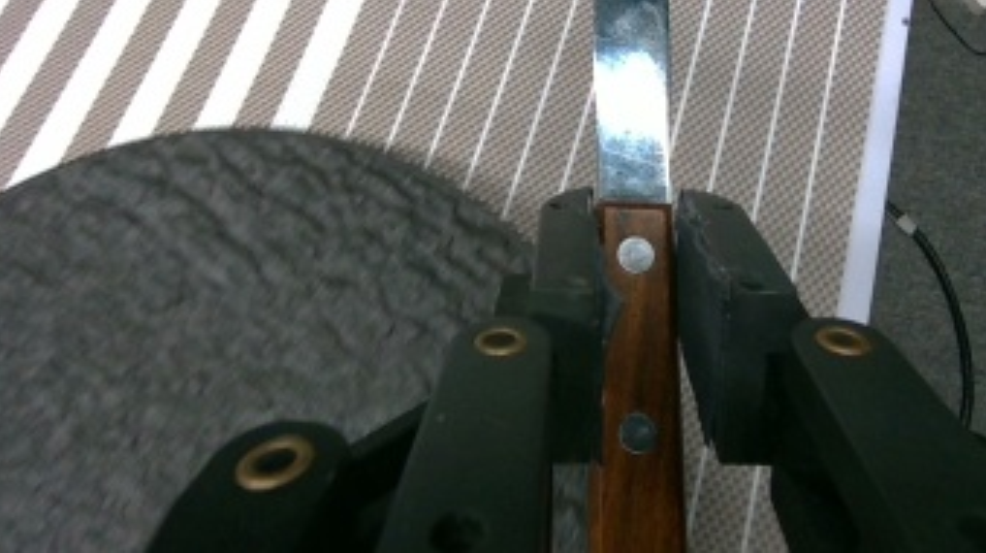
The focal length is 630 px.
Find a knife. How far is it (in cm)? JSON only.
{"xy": [638, 519], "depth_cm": 8.2}
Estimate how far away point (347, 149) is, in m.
0.15
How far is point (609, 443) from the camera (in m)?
0.08
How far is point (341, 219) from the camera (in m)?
0.15
